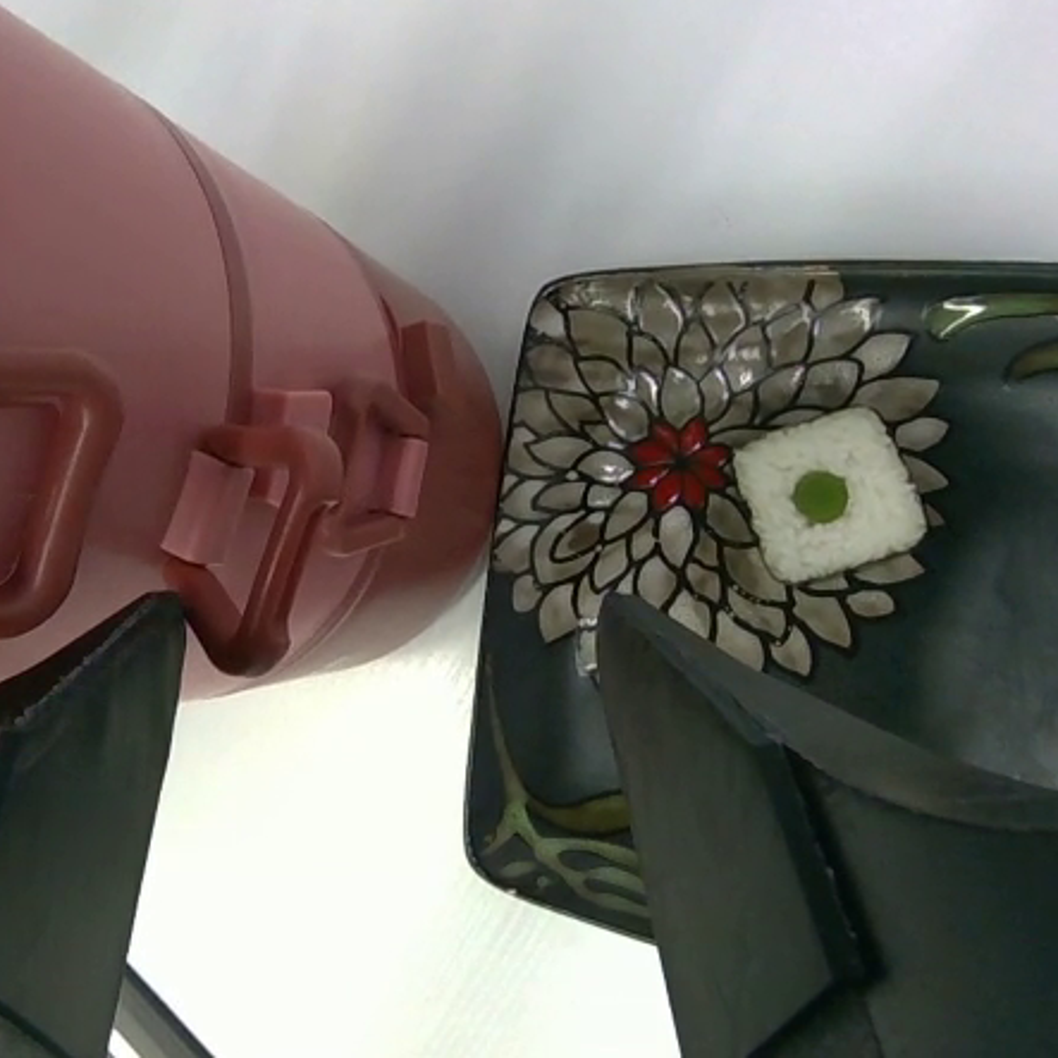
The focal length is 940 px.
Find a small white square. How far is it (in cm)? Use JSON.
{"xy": [784, 471], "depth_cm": 25.3}
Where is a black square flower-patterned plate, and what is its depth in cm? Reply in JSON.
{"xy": [997, 646], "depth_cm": 24.5}
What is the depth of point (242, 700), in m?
0.36
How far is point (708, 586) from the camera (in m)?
0.28
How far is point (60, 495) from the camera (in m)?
0.12
